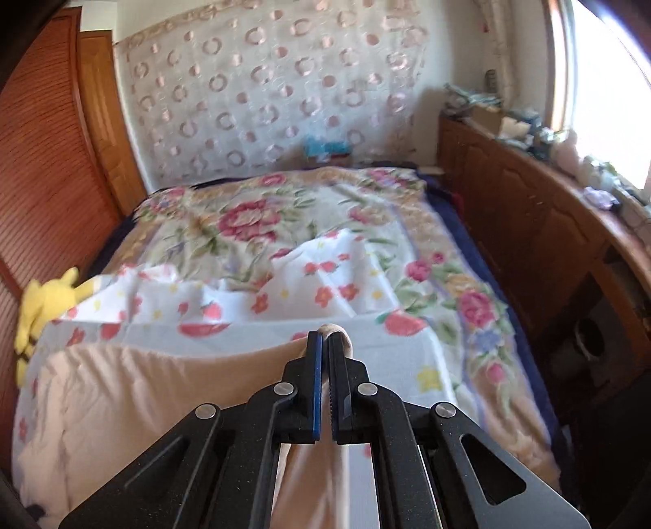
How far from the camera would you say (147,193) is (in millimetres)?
1755

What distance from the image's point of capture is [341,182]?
3.391ft

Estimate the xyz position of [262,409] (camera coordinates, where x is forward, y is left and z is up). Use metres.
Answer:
(0.067, 0.019, -0.039)

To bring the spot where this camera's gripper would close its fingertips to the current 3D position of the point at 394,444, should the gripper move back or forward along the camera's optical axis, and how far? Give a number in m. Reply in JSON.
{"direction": "back", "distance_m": 0.074}

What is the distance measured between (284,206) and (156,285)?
0.547 meters

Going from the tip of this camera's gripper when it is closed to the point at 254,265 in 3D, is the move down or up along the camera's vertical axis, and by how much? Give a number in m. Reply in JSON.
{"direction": "up", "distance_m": 0.074}

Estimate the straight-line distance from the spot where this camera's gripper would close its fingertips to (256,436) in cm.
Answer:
7.6

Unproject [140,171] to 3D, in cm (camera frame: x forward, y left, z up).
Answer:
(160.2, 158.4, 92.0)

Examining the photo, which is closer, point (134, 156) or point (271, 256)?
point (271, 256)

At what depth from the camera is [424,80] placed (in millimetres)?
1242

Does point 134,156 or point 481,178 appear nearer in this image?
point 481,178

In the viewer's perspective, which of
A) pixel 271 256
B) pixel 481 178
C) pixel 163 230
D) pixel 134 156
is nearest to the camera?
pixel 271 256

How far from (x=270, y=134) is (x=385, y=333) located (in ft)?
5.697

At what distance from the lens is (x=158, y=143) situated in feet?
4.796

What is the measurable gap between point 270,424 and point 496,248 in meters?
1.431

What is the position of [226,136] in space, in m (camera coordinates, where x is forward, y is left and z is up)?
(1.514, 0.706, 1.016)

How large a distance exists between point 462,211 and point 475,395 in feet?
2.501

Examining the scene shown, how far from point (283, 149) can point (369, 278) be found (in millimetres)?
1435

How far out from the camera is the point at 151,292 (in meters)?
0.539

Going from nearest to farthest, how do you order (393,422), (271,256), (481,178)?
1. (393,422)
2. (271,256)
3. (481,178)

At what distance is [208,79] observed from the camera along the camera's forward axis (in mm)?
1183

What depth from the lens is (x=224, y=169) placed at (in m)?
1.695

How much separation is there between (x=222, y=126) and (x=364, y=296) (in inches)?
64.60

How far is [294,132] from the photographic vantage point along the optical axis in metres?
1.546

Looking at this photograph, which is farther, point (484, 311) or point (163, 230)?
point (163, 230)

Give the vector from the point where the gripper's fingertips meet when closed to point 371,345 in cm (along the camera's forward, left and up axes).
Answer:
(10.2, -4.2, -2.6)

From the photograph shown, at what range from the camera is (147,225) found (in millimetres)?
889
